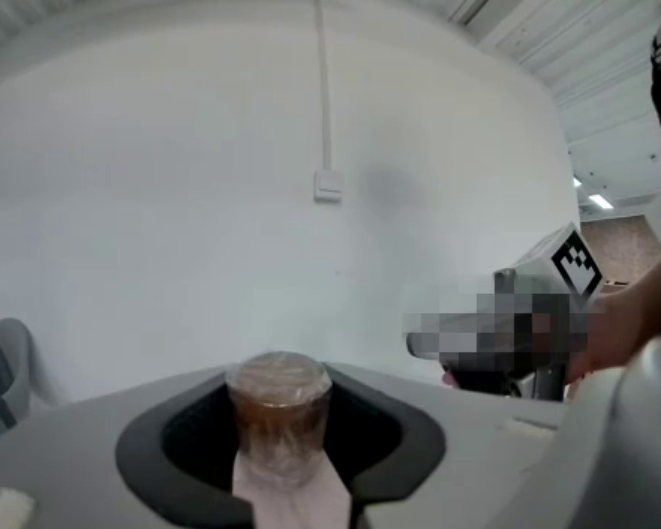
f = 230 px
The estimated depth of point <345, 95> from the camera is 719 mm.
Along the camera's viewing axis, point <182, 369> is 582 mm out.
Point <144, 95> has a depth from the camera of 509 mm.
